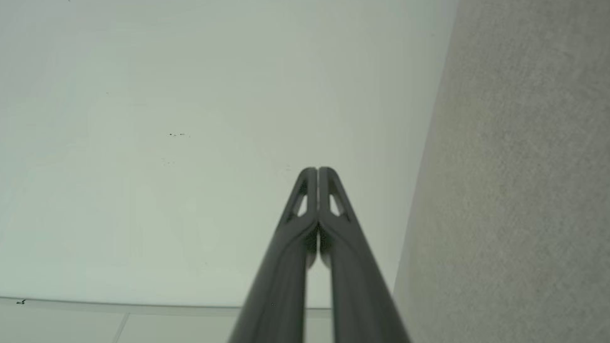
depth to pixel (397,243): 34.3 inches
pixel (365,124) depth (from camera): 25.8 inches
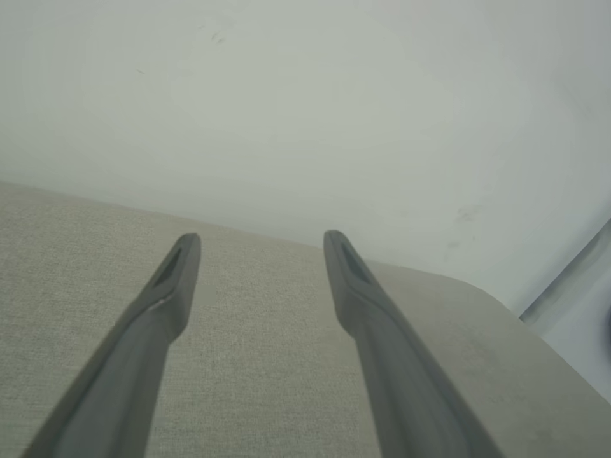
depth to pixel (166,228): 16.2 inches
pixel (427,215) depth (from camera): 32.6 inches
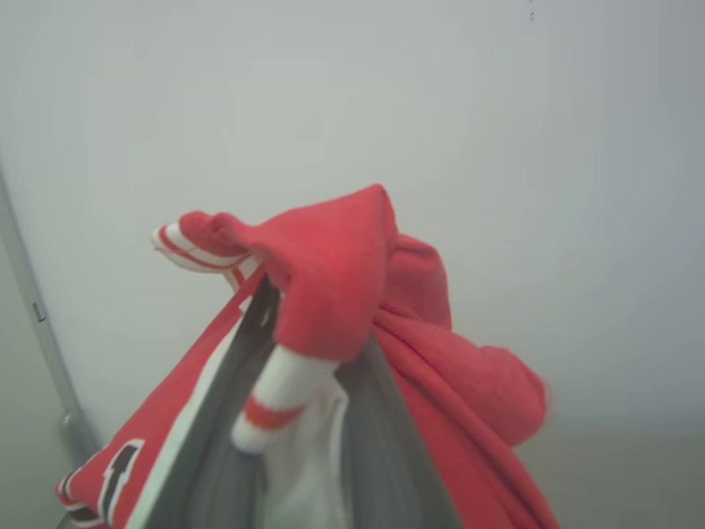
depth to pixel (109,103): 19.3 inches
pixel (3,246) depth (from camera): 19.0 inches
